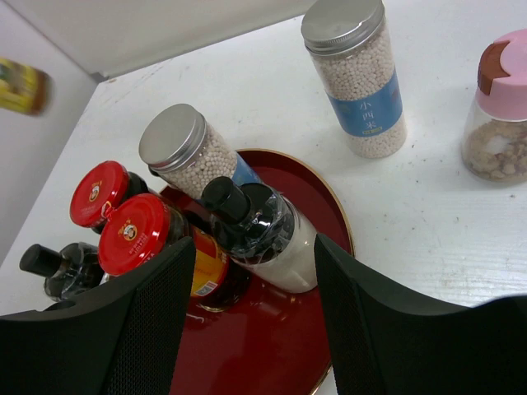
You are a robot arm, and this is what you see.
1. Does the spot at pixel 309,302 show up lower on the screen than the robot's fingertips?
Yes.
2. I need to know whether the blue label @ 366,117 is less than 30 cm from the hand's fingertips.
yes
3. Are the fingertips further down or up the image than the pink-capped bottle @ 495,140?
In the image, the fingertips appear further down.
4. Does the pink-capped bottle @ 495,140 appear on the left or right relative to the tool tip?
From what I can see, right.
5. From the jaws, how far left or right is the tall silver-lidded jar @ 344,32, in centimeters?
Best guess: 5.9 cm to the right.
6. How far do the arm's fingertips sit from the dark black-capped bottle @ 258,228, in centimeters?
Around 6.6 cm to the dark black-capped bottle @ 258,228.
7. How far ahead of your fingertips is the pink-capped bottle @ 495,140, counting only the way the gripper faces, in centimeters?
Estimated 10.1 cm.
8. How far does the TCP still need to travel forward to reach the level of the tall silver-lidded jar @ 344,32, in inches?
Approximately 5.6 in.
